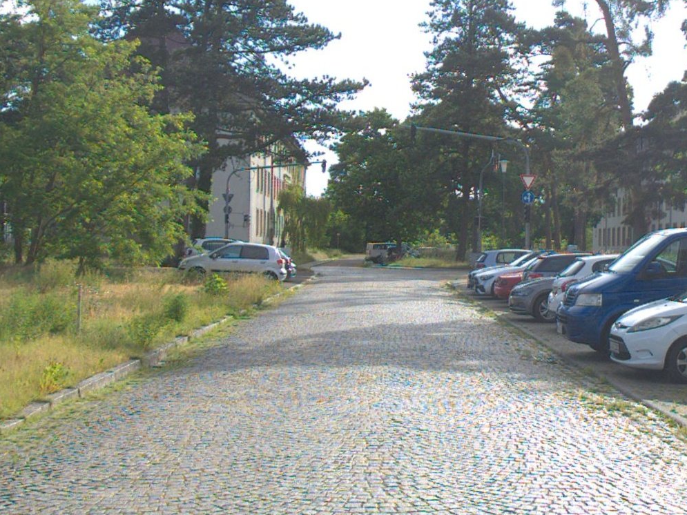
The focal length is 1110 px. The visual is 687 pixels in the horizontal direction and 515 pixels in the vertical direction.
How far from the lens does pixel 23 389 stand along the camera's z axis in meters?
11.0

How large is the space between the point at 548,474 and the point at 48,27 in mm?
31728

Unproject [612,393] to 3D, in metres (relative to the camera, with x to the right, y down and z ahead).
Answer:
(3.17, 1.53, 12.95)

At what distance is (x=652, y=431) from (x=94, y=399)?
5.82m

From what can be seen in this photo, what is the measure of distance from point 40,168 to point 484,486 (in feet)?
108

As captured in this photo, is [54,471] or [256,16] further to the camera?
[256,16]

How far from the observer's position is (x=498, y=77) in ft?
257

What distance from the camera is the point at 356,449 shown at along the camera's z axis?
8386 mm

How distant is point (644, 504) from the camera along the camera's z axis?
22.1 feet

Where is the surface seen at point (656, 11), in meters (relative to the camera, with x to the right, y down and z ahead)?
(11.42, -8.56, 39.76)

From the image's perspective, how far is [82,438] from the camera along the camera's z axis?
31.1ft

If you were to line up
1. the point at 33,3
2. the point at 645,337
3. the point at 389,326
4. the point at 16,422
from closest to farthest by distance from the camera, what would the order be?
the point at 16,422 < the point at 645,337 < the point at 389,326 < the point at 33,3

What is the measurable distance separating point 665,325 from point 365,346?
525 centimetres

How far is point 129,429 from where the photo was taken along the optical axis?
9757 mm

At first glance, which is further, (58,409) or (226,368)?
(226,368)

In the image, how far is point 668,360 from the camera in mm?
13763

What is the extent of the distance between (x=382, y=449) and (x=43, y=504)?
8.78ft

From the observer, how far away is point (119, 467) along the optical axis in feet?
26.3

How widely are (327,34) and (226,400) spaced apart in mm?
51777

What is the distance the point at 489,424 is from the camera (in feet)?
32.0

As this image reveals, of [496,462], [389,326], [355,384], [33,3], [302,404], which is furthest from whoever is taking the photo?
[33,3]

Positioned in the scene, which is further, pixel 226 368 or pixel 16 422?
pixel 226 368

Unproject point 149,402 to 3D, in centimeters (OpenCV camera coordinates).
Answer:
(-197, 141, 1165)
